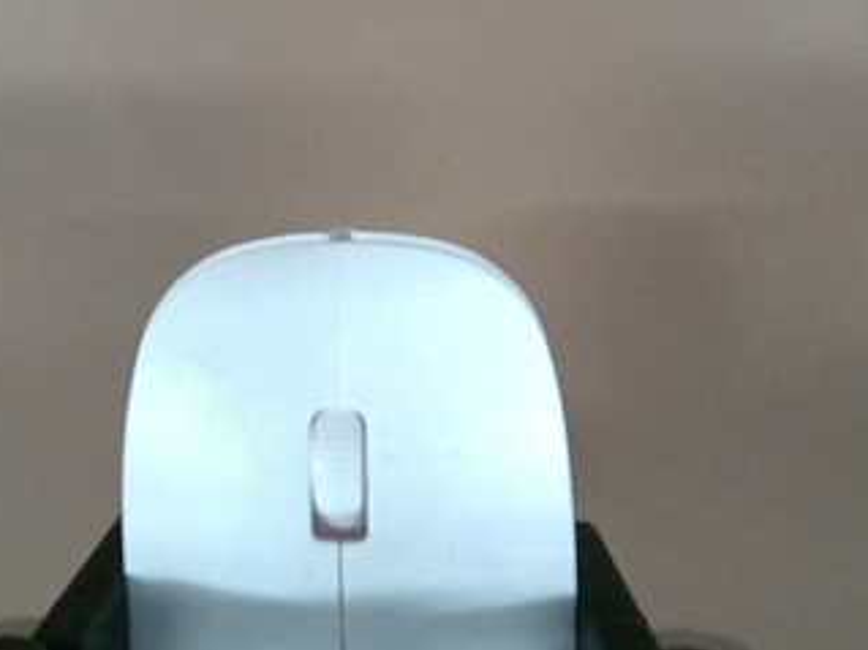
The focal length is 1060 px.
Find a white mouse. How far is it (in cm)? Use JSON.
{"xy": [346, 490], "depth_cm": 13.3}
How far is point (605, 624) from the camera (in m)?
0.129
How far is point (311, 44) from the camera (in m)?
0.211
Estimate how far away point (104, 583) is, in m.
0.136
